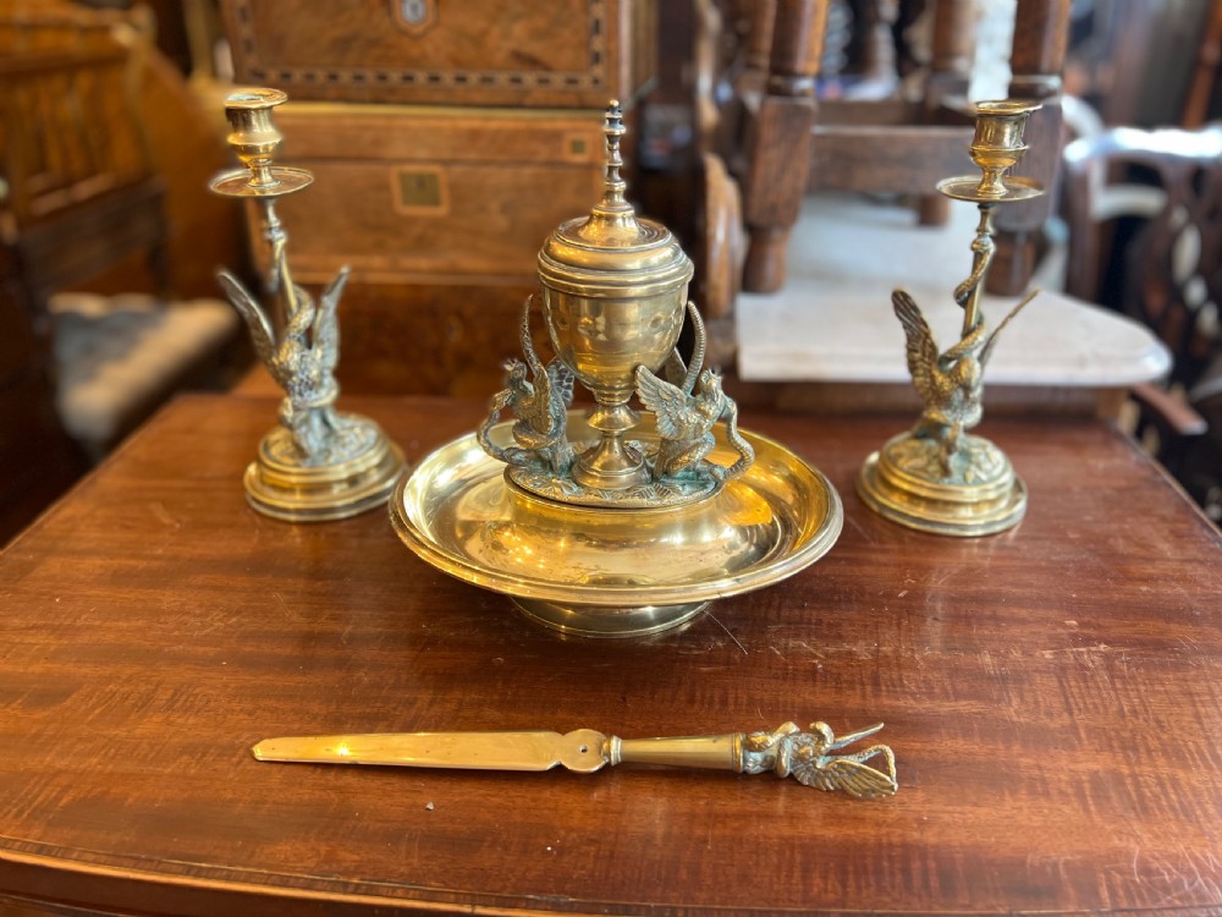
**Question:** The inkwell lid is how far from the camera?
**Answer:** Roughly 0.659 m

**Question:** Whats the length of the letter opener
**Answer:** Roughly 0.279 m

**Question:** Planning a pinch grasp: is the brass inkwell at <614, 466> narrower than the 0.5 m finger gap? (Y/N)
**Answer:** Y

